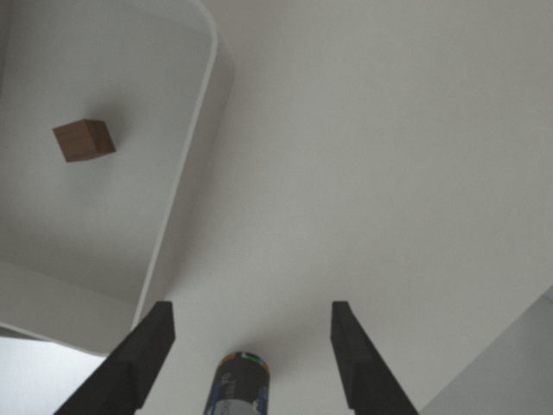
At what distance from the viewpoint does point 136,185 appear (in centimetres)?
25.4

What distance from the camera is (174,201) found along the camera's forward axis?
19.3 centimetres

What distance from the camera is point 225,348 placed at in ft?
0.95

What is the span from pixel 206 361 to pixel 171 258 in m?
0.12

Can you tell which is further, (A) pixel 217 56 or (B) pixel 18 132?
(B) pixel 18 132

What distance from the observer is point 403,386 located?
0.29 meters

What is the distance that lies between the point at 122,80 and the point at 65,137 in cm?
6.1

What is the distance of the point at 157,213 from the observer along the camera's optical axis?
25.9 centimetres

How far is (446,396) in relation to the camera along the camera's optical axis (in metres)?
1.35

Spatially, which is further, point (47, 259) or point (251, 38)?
point (47, 259)

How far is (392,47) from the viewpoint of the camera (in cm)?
22.8

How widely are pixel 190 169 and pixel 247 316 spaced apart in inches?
6.04

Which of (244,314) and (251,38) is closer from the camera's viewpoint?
(251,38)

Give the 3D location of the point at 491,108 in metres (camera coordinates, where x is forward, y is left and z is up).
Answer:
(0.236, -0.169, 0.078)

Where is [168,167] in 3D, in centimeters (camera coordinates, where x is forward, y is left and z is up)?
(25.0, 9.0, 3.4)

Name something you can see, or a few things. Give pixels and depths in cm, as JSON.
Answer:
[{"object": "tray", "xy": [39, 373], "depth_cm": 30.0}, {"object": "bin", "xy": [120, 196], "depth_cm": 25.7}, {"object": "cube", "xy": [84, 140], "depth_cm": 22.2}]

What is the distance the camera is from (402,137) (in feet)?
0.80

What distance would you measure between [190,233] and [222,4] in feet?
0.60
